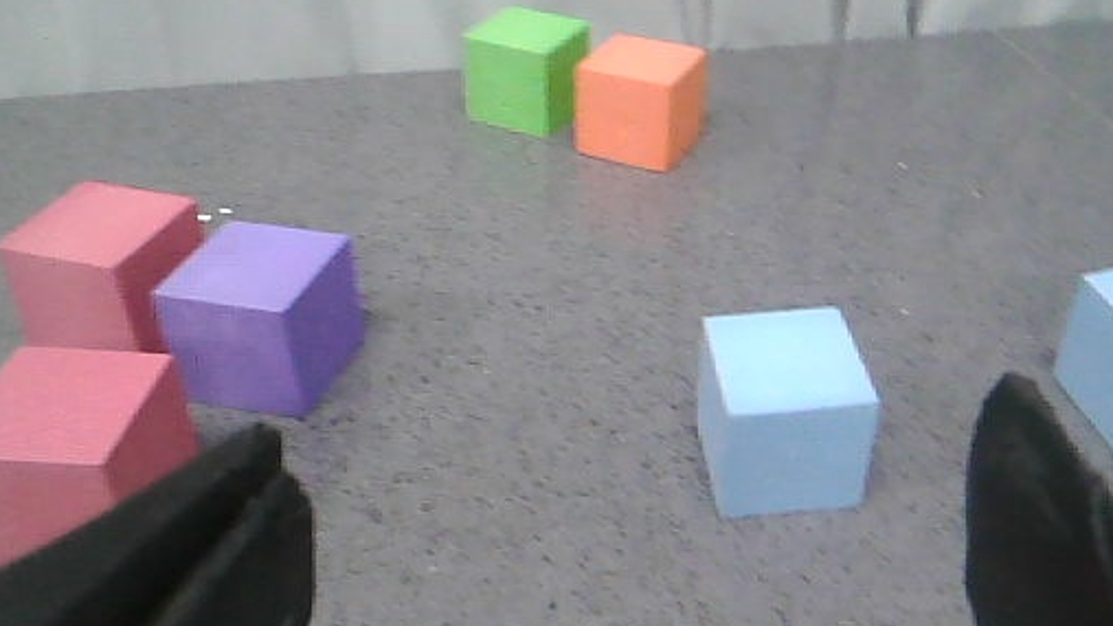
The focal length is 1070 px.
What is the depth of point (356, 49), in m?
0.759
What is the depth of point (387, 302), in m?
0.545
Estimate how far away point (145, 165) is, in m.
0.655
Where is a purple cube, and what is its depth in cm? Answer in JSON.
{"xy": [260, 308], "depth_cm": 44.2}
